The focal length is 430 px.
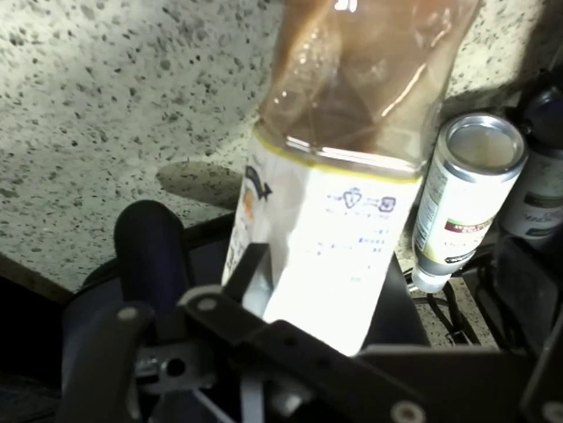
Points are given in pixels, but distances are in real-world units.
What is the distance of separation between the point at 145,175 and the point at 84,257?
0.312 ft

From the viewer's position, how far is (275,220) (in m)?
0.154

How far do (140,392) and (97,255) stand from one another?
241mm

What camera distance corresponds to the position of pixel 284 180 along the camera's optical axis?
0.485 feet

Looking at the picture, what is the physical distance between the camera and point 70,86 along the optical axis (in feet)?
0.626

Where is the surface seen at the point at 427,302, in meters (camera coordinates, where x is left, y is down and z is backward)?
(-0.164, 0.102, -0.474)

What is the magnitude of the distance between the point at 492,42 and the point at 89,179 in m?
0.230

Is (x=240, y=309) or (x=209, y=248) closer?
(x=240, y=309)

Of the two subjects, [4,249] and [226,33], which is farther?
[4,249]

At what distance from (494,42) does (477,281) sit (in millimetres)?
328

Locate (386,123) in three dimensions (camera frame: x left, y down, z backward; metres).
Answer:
(-0.035, -0.030, -0.143)

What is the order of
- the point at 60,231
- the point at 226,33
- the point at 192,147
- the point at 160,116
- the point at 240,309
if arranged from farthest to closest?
the point at 60,231 > the point at 192,147 > the point at 160,116 > the point at 226,33 > the point at 240,309

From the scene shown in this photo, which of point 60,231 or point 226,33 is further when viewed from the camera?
point 60,231

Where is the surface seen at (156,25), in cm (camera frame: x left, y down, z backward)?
(5.0, -7.5, -17.7)

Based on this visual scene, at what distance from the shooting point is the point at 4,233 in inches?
10.31

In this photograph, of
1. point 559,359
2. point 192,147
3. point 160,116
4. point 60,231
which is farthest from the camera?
point 60,231

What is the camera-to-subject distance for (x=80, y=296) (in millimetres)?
305

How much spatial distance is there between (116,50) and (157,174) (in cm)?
8.2

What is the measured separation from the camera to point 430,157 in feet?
0.982

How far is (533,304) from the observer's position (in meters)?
0.132

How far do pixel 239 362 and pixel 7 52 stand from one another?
155mm

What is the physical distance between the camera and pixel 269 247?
0.153m

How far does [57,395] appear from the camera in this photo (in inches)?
13.51
